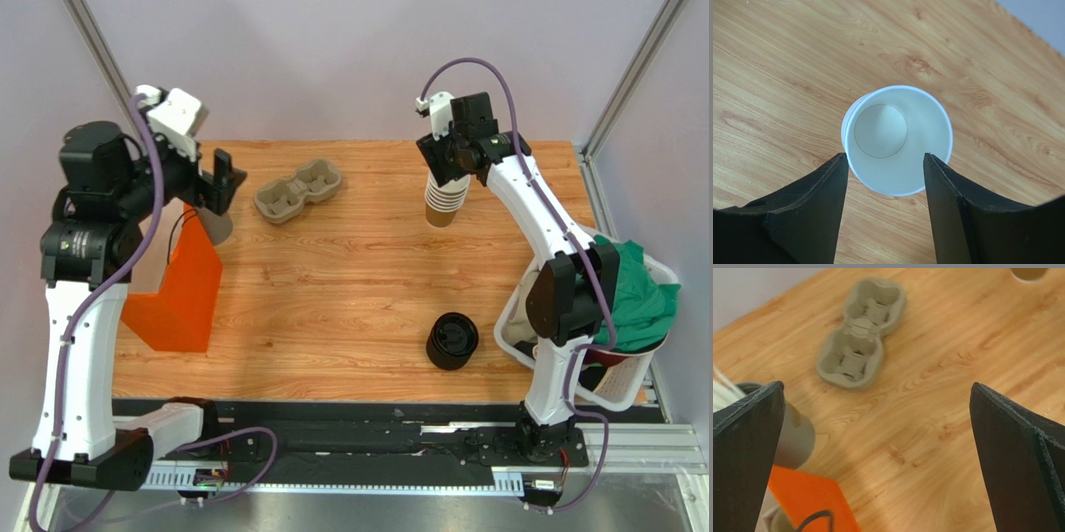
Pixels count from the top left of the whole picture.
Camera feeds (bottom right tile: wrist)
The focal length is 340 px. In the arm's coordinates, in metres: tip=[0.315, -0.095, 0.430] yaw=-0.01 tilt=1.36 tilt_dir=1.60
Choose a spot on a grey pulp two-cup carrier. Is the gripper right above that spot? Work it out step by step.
Grey pulp two-cup carrier: pixel (861, 334)
Spot straight below the gripper: (927, 488)
Offset right in the picture: about -0.095 m
Offset up in the picture: about 0.241 m
Picture right, in the arm's axes = (cos(yaw), sin(yaw)) = (cos(-0.01), sin(-0.01)) = (1.000, -0.010)
Picture up, in the arm's axes = (-sin(yaw), cos(yaw)) = (0.010, 1.000)
Move = offset right * picture right + offset up * picture up = -0.095 * (1.000, -0.010) + 0.241 * (0.010, 1.000) = (-0.093, 0.242) m
Goal = tip + move = (0.315, -0.095) + (-0.093, 0.242) = (0.222, 0.147) m
Length of the move = sqrt((-0.093)^2 + 0.242^2) = 0.259 m
Lined up (within 0.02 m)? 0.259 >= 0.02, so no
